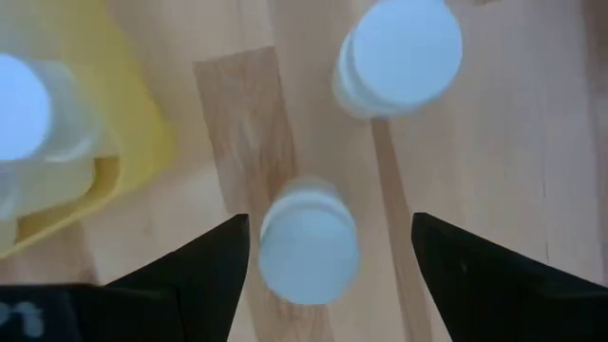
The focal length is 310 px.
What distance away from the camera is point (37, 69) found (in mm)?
103

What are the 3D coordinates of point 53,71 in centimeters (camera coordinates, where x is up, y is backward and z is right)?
(3.6, -10.5, -8.8)

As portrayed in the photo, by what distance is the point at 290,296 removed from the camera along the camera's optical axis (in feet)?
0.372

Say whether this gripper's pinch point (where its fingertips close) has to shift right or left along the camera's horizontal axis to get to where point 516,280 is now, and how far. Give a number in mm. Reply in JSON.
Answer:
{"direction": "right", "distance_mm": 31}

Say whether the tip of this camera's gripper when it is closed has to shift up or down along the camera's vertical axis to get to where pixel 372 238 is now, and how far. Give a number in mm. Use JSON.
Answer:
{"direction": "down", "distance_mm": 20}

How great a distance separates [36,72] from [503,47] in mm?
215

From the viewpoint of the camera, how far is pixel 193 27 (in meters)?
0.169

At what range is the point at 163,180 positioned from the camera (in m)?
0.180

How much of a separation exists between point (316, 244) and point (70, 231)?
163 mm

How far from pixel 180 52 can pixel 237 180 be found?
78 mm

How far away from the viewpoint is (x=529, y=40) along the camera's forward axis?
169 millimetres

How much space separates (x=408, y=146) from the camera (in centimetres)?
17.7

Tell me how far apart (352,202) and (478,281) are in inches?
4.44

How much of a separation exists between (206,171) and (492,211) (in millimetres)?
172

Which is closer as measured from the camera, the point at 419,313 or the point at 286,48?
the point at 286,48

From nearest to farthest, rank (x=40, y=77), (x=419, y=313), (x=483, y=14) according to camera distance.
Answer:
1. (x=40, y=77)
2. (x=483, y=14)
3. (x=419, y=313)

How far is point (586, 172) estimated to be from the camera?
18.0 cm

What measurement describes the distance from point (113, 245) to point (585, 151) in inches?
11.28

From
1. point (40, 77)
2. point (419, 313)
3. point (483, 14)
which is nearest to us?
point (40, 77)

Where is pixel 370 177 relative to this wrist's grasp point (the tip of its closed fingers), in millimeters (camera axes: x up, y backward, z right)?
(18, -71, 27)

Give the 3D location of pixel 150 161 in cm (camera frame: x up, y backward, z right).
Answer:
(0.5, -12.9, -6.6)

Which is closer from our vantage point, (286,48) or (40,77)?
(40,77)

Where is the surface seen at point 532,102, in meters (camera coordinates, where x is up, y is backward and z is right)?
(0.041, -0.174, 0.129)

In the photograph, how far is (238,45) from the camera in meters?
0.170

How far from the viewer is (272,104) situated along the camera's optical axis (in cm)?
17.4

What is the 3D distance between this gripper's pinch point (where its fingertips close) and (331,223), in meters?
0.002
